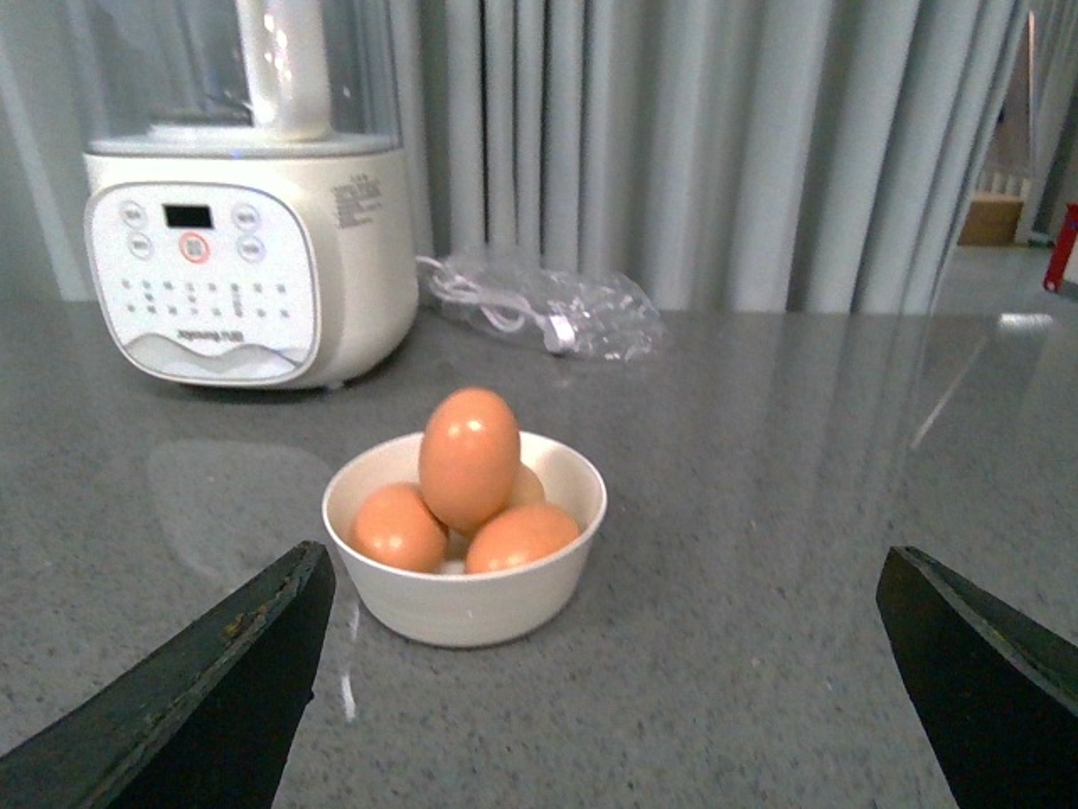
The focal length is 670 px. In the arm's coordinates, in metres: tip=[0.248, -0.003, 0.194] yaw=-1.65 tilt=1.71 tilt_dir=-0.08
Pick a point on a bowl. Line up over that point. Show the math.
Bowl: at (447, 607)
Spot straight below the gripper: below the image
Offset right in the image ≈ -0.044 m
Offset up in the image ≈ 0.117 m
Image right, in the arm's axes = (cos(yaw), sin(yaw)) = (cos(-1.65), sin(-1.65)) = (-0.079, -0.997)
Image up, in the arm's axes = (-sin(yaw), cos(yaw)) = (0.997, -0.079)
Move = offset right * image right + offset up * image up = -0.044 * (-0.079, -0.997) + 0.117 * (0.997, -0.079) = (0.120, 0.035) m
Target = tip + move = (0.248, -0.003) + (0.120, 0.035) = (0.368, 0.032) m
Distance to move = sqrt(0.120^2 + 0.035^2) = 0.125 m
Already lined up (within 0.02 m)? 0.125 >= 0.02, so no
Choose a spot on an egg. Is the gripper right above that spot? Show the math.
Egg: at (469, 447)
Spot straight below the gripper: below the image
Offset right in the image ≈ -0.038 m
Offset up in the image ≈ 0.162 m
Image right, in the arm's axes = (cos(yaw), sin(yaw)) = (cos(-1.65), sin(-1.65)) = (-0.079, -0.997)
Image up, in the arm's axes = (-sin(yaw), cos(yaw)) = (0.997, -0.079)
Move = offset right * image right + offset up * image up = -0.038 * (-0.079, -0.997) + 0.162 * (0.997, -0.079) = (0.165, 0.025) m
Target = tip + move = (0.248, -0.003) + (0.165, 0.025) = (0.413, 0.022) m
Distance to move = sqrt(0.165^2 + 0.025^2) = 0.167 m
Lined up (within 0.02 m)? 0.167 >= 0.02, so no
